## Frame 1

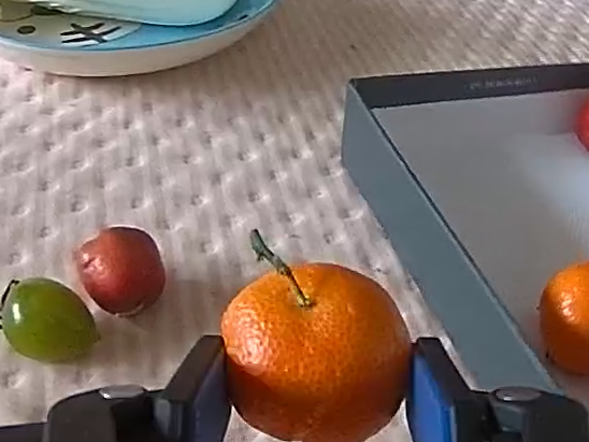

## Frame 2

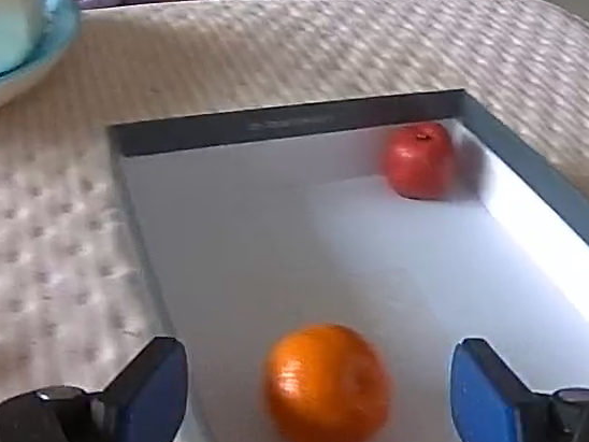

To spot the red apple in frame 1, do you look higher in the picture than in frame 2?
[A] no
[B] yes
[A]
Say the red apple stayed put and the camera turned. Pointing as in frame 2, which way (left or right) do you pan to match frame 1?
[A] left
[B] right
[B]
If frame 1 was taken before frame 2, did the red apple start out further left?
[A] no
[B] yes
[B]
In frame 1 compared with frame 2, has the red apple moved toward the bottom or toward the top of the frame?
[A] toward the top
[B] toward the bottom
[B]
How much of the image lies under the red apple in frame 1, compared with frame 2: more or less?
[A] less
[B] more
[A]
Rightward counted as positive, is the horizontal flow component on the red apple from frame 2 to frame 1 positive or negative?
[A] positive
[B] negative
[B]
